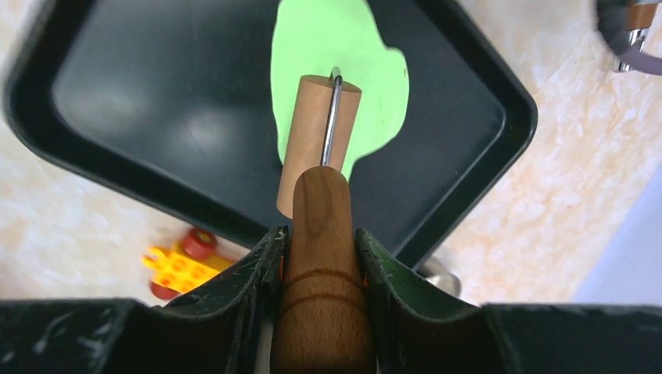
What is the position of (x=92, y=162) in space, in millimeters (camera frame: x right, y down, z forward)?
(-159, -18, 222)

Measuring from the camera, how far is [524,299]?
18.51 inches

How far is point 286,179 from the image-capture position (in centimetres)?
23.5

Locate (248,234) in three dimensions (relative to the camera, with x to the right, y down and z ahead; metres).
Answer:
(-0.068, 0.038, 0.279)

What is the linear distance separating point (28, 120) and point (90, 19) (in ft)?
0.23

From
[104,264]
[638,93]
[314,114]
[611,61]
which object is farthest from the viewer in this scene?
[638,93]

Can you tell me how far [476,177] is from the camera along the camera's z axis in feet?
1.07

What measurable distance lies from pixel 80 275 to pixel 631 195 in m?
0.62

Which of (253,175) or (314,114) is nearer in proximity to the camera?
(314,114)

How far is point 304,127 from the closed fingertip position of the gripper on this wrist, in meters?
0.09

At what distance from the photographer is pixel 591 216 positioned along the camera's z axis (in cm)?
42.9

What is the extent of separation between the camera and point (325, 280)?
10.5cm

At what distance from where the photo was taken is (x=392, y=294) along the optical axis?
0.08 m

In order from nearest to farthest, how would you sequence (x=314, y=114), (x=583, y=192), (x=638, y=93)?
(x=314, y=114) < (x=638, y=93) < (x=583, y=192)

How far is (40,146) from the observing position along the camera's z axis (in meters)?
0.20

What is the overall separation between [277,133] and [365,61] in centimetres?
8.6

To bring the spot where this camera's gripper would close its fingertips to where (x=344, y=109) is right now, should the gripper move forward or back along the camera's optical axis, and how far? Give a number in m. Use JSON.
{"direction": "forward", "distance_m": 0.064}

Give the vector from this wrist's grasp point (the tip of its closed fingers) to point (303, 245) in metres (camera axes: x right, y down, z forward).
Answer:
(-0.006, 0.000, -0.027)

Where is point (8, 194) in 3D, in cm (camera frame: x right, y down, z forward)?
(-22.2, 0.3, 23.0)

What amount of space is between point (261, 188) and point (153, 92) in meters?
0.10

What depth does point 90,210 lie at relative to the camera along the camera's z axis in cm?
25.0

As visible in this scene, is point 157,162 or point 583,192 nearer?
point 157,162

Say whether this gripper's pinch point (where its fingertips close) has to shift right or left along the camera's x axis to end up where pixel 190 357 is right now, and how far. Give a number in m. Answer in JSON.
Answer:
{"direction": "left", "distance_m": 0.018}

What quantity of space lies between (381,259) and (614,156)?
42.8 centimetres

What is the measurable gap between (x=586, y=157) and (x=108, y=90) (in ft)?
1.52

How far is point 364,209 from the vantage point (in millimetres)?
320

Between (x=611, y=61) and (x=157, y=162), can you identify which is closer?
(x=157, y=162)
